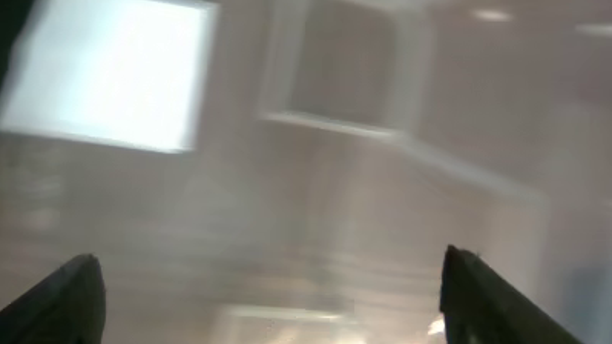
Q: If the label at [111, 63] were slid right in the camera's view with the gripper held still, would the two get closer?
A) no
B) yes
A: B
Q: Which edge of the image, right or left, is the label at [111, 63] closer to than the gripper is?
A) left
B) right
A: A
